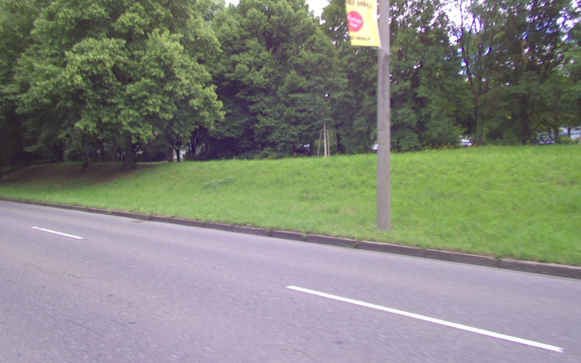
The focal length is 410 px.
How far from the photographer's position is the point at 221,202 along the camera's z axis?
14.4m

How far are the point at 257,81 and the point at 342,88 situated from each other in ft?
24.7

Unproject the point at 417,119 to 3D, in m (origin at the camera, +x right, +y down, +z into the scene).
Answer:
(9.71, -4.67, 31.92)

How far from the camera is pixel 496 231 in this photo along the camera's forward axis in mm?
8112

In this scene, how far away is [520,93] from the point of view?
2909cm

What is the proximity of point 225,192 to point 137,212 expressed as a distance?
354 cm

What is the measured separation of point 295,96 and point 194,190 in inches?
801

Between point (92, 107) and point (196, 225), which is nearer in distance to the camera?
point (196, 225)

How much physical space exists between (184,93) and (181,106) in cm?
140

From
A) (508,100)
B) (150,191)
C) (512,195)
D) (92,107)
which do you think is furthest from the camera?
(508,100)

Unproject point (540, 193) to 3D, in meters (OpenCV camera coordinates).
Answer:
(5.80, 0.26, 9.92)

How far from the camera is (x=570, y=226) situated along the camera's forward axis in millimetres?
8079

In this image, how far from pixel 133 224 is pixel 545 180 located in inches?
446

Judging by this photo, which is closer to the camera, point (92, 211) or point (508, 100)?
point (92, 211)

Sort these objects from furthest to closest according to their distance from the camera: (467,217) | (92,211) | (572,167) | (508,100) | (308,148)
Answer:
1. (308,148)
2. (508,100)
3. (92,211)
4. (572,167)
5. (467,217)

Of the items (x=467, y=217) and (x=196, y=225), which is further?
(x=196, y=225)

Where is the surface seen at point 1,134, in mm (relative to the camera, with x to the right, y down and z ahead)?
(-23387, -3704, 32095)

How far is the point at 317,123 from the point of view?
1401 inches

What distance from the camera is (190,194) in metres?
16.4

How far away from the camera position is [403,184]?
12.7m

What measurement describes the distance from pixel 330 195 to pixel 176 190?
26.1 ft

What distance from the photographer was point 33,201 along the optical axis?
63.8 feet

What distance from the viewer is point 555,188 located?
10.1 m
